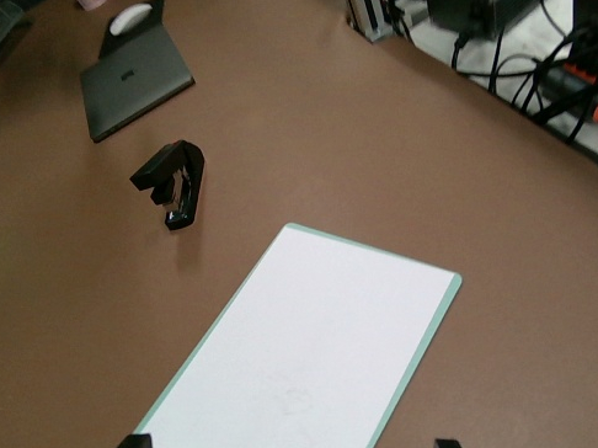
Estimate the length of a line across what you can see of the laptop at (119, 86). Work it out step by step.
Actual size ≈ 21.4 cm
Edges: (85, 108), (178, 51)
Size in pixels = √((178 - 85)² + (108 - 51)²) = 109 px
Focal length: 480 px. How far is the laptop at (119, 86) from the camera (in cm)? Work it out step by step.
Distance from the camera = focal length · actual size / size in pixels = 480 · 21.4 / 109 = 94.2 cm
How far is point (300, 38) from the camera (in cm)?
80.5
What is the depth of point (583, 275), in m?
0.405
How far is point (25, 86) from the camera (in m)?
1.143
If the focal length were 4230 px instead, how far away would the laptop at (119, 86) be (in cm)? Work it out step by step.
Distance from the camera = focal length · actual size / size in pixels = 4230 · 21.4 / 109 = 830.5 cm
